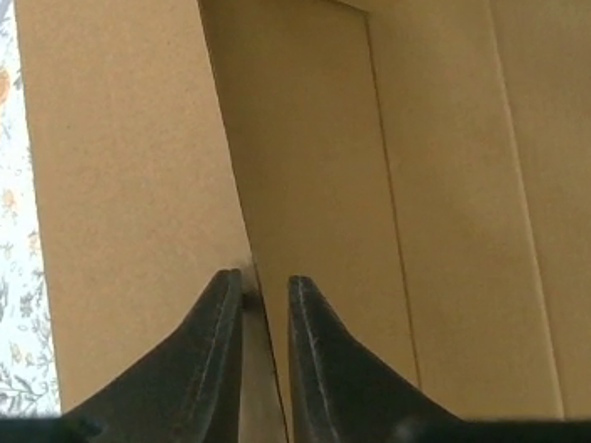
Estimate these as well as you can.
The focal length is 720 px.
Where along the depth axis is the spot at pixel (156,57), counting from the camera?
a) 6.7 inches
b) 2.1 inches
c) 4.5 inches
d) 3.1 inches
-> a)
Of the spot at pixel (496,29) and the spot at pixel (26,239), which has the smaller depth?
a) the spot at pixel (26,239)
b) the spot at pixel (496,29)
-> b)
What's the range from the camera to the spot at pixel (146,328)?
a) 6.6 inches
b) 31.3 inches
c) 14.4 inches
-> a)
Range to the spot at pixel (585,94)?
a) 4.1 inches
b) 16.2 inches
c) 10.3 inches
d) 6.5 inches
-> c)
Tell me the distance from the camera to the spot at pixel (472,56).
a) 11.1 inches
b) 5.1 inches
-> a)
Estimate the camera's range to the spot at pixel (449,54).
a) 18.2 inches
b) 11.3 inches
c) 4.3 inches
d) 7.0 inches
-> b)
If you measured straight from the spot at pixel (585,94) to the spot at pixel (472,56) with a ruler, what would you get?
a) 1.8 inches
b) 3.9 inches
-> a)
